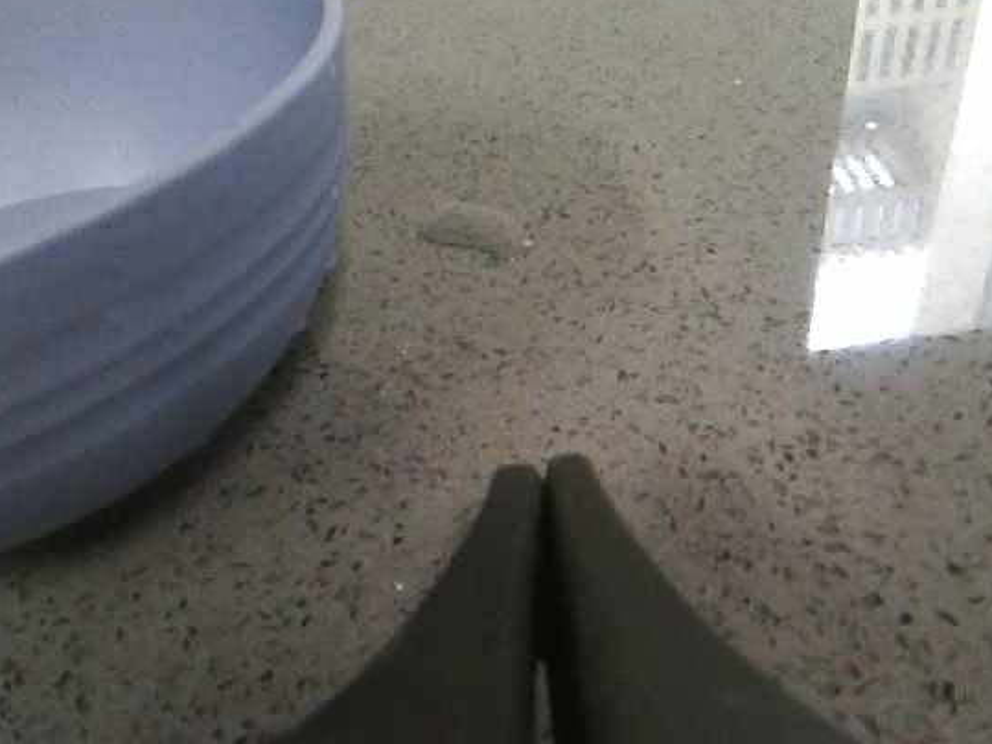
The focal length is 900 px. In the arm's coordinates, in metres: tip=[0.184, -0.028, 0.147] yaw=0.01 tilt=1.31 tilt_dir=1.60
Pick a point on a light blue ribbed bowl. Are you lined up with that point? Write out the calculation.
Light blue ribbed bowl: pixel (120, 209)
Going straight down, the gripper lands at: (572, 660)
Offset right in the image ~ -0.045 m
Offset up in the image ~ 0.013 m
Image right, in the arm's axes = (cos(yaw), sin(yaw)) = (cos(0.01), sin(0.01)) = (1.000, 0.010)
Image up, in the arm's axes = (-sin(yaw), cos(yaw)) = (-0.010, 1.000)
Move = offset right * image right + offset up * image up = -0.045 * (1.000, 0.010) + 0.013 * (-0.010, 1.000) = (-0.045, 0.013) m
Target = tip + move = (0.184, -0.028) + (-0.045, 0.013) = (0.139, -0.015) m
Distance to move = sqrt((-0.045)**2 + 0.013**2) = 0.047 m
Lined up (within 0.02 m)? 0.047 >= 0.02, so no
